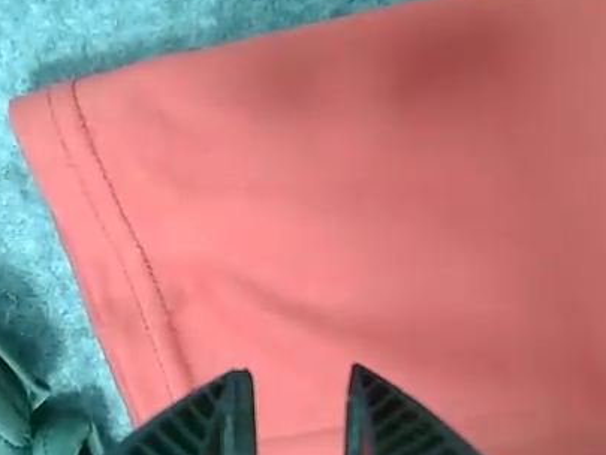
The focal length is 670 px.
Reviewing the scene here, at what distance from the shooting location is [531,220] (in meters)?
0.193

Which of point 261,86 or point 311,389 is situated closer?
point 261,86

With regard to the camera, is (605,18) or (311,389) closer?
(605,18)

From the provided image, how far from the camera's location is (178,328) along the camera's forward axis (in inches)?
7.58

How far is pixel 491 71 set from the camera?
0.595 feet

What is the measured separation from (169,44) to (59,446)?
11.9 cm

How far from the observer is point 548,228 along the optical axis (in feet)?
0.634

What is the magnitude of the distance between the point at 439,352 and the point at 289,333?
4.6 centimetres

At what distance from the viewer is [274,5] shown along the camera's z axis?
178 millimetres

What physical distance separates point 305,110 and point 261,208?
2.9 cm

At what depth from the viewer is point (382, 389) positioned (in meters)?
0.122

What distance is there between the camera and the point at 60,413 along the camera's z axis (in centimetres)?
20.2

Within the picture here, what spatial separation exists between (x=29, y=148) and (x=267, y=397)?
0.096 meters

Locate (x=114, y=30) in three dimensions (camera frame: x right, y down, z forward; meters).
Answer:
(-0.049, -0.051, 0.180)

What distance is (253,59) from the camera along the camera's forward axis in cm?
17.6

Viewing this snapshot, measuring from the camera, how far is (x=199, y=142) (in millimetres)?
179

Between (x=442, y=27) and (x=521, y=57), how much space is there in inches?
0.90

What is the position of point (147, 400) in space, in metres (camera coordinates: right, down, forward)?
(-0.046, 0.051, 0.196)

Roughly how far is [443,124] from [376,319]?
0.058 metres

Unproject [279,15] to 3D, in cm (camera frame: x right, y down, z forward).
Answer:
(-0.6, -5.4, 17.9)
